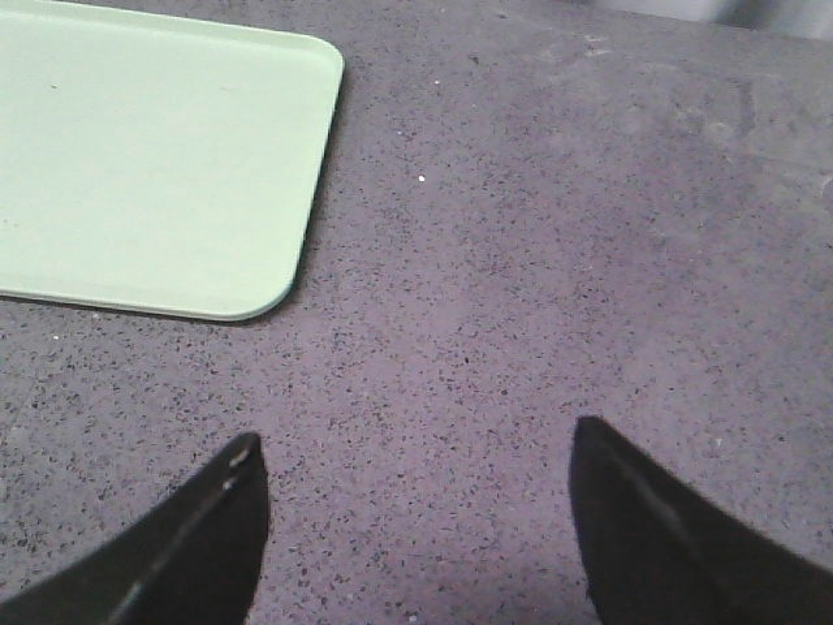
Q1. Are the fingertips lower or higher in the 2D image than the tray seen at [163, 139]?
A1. Lower.

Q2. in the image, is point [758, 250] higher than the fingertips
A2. Yes.

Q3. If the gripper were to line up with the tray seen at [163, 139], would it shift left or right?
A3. Left.

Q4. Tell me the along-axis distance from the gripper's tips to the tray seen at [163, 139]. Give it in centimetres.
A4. 34.0 centimetres.

